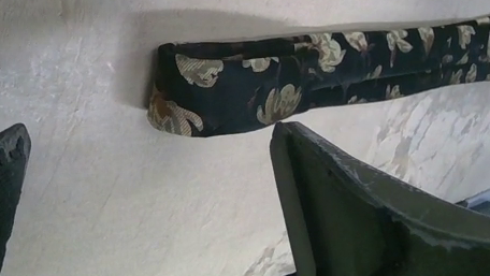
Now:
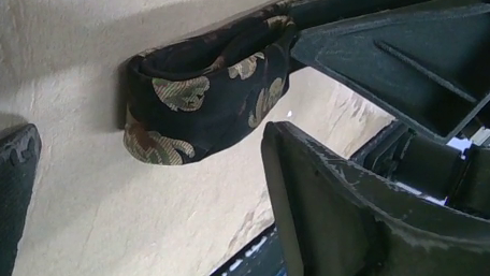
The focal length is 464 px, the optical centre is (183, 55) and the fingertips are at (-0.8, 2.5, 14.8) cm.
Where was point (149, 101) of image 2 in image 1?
[171, 73]
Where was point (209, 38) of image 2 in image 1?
[235, 44]
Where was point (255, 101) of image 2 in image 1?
[265, 97]
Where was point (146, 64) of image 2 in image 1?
[175, 47]
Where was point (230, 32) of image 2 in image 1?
[255, 43]
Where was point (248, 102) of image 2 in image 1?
[258, 95]
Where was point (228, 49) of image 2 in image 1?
[248, 51]
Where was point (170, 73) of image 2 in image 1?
[192, 53]
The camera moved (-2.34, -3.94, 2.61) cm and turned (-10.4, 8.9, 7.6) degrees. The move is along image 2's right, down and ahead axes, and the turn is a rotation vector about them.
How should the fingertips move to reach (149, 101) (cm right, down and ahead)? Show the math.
In image 1: (171, 73)
Lens distortion: small
With the camera's turn undone = (171, 73) rotated by (10.4, -8.9, -7.6) degrees = (94, -6)
Shift in y = -6 − 101 = -107 px
Pixels from centre = -6 − 55 = -61 px
Depth = (focal length × move down − pixels from centre × move ahead) ÷ shift = (464 × (-3.94) − (-61) × 2.61) ÷ (-107) = (-1828.16 − (-159.21)) ÷ (-107) = -1668.95 ÷ (-107) = 15.6 cm
Right of the camera = (x − centre x) × depth ÷ focal length = (149 − 183) × 15.6 ÷ 464 = -1.1 cm
Down from the camera = (y − centre y) × depth ÷ focal length = (101 − 55) × 15.6 ÷ 464 = 1.5 cm
From the fingertips = (right, down, depth) − fingertips = (-1.1, 1.5, 15.6) − (-0.8, 2.5, 14.8) = (-0.3, -1.0, 0.8) cm
Between the fingers? maybe
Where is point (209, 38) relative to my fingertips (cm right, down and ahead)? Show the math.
In image 1: (235, 44)
Lens distortion: small
With the camera's turn undone = (235, 44) rotated by (10.4, -8.9, -7.6) degrees = (155, -43)
Shift in y = -43 − 38 = -81 px
Pixels from centre = -43 − 55 = -98 px
Depth = (focal length × move down − pixels from centre × move ahead) ÷ shift = (464 × (-3.94) − (-98) × 2.61) ÷ (-81) = (-1828.16 − (-255.78)) ÷ (-81) = -1572.38 ÷ (-81) = 19.4 cm
Right of the camera = (x − centre x) × depth ÷ focal length = (209 − 183) × 19.4 ÷ 464 = 1.1 cm
Down from the camera = (y − centre y) × depth ÷ focal length = (38 − 55) × 19.4 ÷ 464 = -0.7 cm
From the fingertips = (right, down, depth) − fingertips = (1.1, -0.7, 19.4) − (-0.8, 2.5, 14.8) = (1.9, -3.2, 4.6) cm
Between the fingers? no
